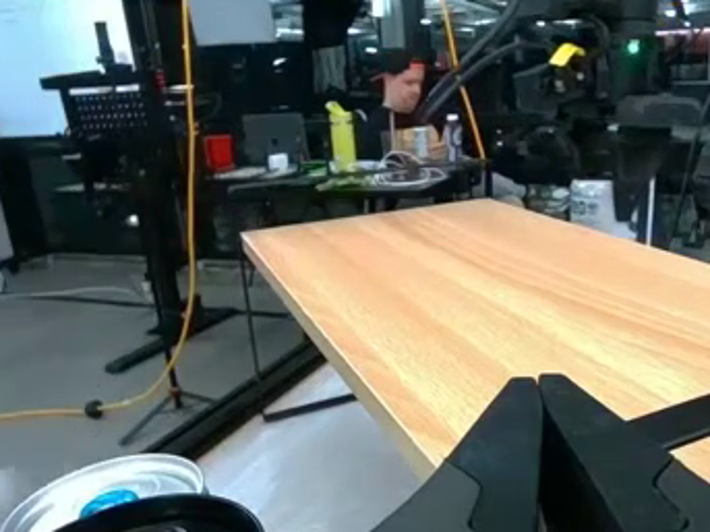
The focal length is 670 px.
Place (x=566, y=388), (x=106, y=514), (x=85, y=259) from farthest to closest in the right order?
(x=85, y=259), (x=106, y=514), (x=566, y=388)

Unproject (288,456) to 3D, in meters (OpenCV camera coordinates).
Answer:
(-0.044, 0.132, 0.474)

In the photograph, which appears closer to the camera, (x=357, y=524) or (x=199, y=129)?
(x=357, y=524)

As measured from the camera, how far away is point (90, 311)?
3.811m

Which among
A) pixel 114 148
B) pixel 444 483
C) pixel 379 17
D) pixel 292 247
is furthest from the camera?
pixel 379 17

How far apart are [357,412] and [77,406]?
2413mm

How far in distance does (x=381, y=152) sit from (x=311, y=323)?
2.621 m

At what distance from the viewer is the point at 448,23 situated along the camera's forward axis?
3198mm

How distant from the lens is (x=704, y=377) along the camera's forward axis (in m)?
0.198

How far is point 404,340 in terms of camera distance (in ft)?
0.846

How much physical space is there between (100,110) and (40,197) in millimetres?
2032

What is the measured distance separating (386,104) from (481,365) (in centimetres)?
292.9

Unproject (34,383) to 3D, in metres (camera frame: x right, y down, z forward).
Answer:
(-1.282, 0.483, 2.946)

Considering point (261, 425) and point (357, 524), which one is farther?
point (261, 425)

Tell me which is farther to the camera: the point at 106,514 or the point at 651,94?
the point at 651,94

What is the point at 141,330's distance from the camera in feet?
11.397

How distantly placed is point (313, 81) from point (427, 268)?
134.66 inches

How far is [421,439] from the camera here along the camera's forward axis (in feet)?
0.609

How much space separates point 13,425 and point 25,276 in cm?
204.9

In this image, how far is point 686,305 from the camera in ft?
0.850

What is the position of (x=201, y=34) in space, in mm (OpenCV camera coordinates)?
(-727, -1130, 3467)

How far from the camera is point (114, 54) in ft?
8.274

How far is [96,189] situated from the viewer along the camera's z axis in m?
2.708
